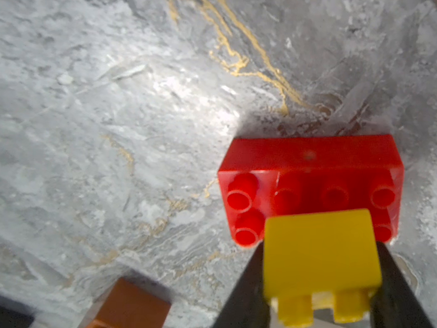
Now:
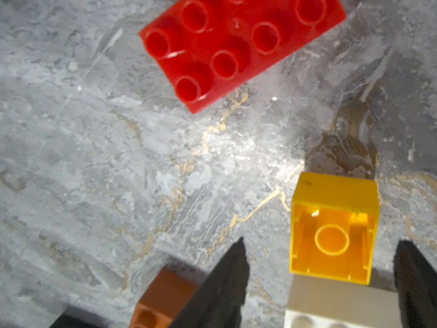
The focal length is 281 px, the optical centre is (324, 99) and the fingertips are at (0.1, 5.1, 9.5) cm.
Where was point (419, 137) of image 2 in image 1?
[405, 232]
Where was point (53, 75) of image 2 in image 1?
[33, 79]
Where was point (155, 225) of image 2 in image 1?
[124, 243]
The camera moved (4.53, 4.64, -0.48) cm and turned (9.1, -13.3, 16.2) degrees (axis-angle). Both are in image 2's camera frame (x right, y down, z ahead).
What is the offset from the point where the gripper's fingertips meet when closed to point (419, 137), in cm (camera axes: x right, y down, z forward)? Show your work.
Same point in image 1: (405, 232)
Lens distortion: small
Corrected for the turn = (405, 232) rotated by (-9.1, 13.3, -16.2) degrees = (545, 267)
Parallax in y = 267 − 137 = 130 px
Pixels from centre = 267 − 99 = 168 px
Depth = (focal length × move down − pixels from centre × move ahead) / parallax = (281 × 4.64 − 168 × (-0.48)) / 130 = (1303.84 − (-80.64)) / 130 = 1384.48 / 130 = 10.6 cm
Right of the camera = (x − centre x) × depth / focal length = (419 − 324) × 10.6 / 281 = 3.6 cm
Down from the camera = (y − centre y) × depth / focal length = (137 − 99) × 10.6 / 281 = 1.4 cm
From the fingertips = (right, down, depth) − fingertips = (3.6, 1.4, 10.6) − (0.1, 5.1, 9.5) = (3.5, -3.7, 1.1) cm
Would closing now pinch that exact spot? no
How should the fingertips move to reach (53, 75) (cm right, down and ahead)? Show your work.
Same point in image 1: (33, 79)
Lens distortion: small
Corrected for the turn = (33, 79) rotated by (-9.1, 13.3, -16.2) degrees = (149, 184)
Parallax in y = 184 − 75 = 109 px
Pixels from centre = 184 − 99 = 85 px
Depth = (focal length × move down − pixels from centre × move ahead) / parallax = (281 × 4.64 − 85 × (-0.48)) / 109 = (1303.84 − (-40.8)) / 109 = 1344.64 / 109 = 12.3 cm
Right of the camera = (x − centre x) × depth / focal length = (53 − 324) × 12.3 / 281 = -11.9 cm
Down from the camera = (y − centre y) × depth / focal length = (75 − 99) × 12.3 / 281 = -1.1 cm
From the fingertips = (right, down, depth) − fingertips = (-11.9, -1.1, 12.3) − (0.1, 5.1, 9.5) = (-12.0, -6.2, 2.8) cm
Would closing now pinch that exact spot? no
